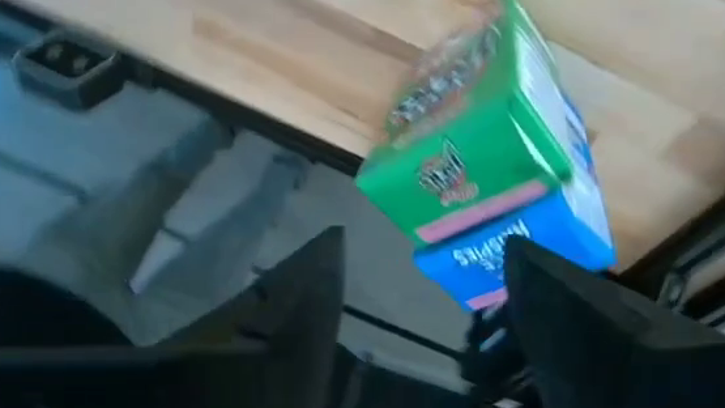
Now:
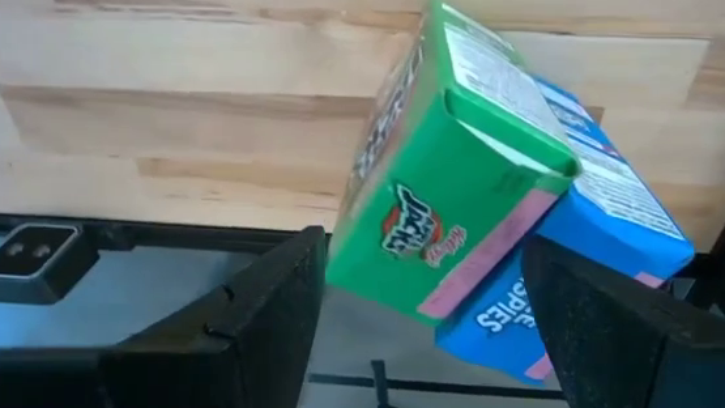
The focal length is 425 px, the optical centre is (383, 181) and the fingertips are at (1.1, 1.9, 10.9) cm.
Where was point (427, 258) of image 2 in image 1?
[442, 197]
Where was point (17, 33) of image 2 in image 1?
out of view
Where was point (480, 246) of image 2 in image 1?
[481, 203]
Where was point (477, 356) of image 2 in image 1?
[439, 275]
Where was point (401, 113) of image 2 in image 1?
[462, 88]
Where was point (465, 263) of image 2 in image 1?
[466, 211]
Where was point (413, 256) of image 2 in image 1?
[433, 193]
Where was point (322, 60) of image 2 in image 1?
[395, 2]
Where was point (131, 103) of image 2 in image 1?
out of view
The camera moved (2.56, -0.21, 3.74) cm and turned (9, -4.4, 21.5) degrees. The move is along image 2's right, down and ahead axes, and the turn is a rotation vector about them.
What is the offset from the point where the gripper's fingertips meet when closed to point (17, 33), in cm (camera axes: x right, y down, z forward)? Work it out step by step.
Match in image 1: out of view, so can't triangulate
Estimated depth ≈ 22.1 cm
Right of the camera ≈ -19.3 cm
Down from the camera ≈ -7.8 cm
Offset = (right, down, depth) - fingertips = (-19.3, -7.8, 22.1) - (1.1, 1.9, 10.9) = (-20.4, -9.7, 11.2) cm
Would closing now pinch that exact spot? no
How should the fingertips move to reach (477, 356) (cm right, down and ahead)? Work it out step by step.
Match in image 1: (439, 275)
Lens distortion: small
Corrected for the turn = (439, 275) rotated by (-9, 4.4, -21.5) degrees = (521, 313)
Shift in x = 521 - 477 = 44 px
Pixels from centre = 521 - 383 = 138 px
Depth = (focal length * move right - pixels from centre * move ahead) / shift = (425 * 2.56 - 138 * 3.74) / 44 = (1088 - 516.12) / 44 = 571.88 / 44 = 13.0 cm
Right of the camera = (x - centre x) * depth / focal length = (477 - 383) * 13.0 / 425 = 2.9 cm
Down from the camera = (y - centre y) * depth / focal length = (356 - 181) * 13.0 / 425 = 5.4 cm
Offset = (right, down, depth) - fingertips = (2.9, 5.4, 13.0) - (1.1, 1.9, 10.9) = (1.8, 3.5, 2.1) cm
Would closing now pinch that exact spot? no
